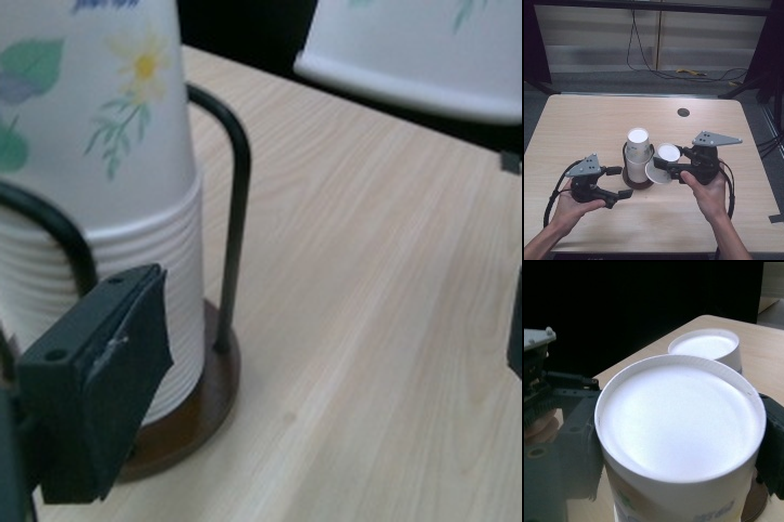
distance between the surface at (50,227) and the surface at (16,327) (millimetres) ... 70
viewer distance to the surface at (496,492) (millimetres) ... 204
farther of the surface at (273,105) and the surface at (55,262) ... surface at (273,105)
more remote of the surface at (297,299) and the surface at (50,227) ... surface at (297,299)
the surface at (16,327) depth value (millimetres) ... 167
